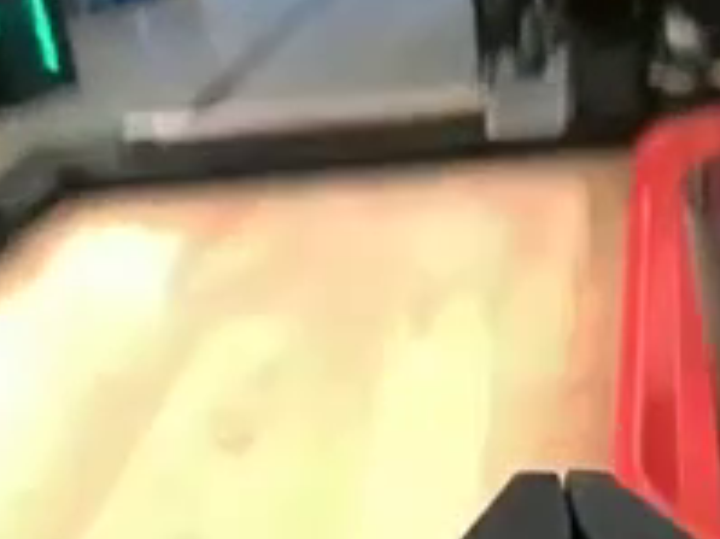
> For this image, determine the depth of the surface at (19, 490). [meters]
Roughly 0.460 meters.
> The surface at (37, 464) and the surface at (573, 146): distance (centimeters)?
Roughly 40.0 centimeters.
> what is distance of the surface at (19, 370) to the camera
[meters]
Roughly 0.561 meters.
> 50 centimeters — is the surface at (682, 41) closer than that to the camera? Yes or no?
No.
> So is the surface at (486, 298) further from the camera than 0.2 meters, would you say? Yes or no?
Yes.
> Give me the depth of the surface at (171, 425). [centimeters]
Roughly 48.8 centimeters.
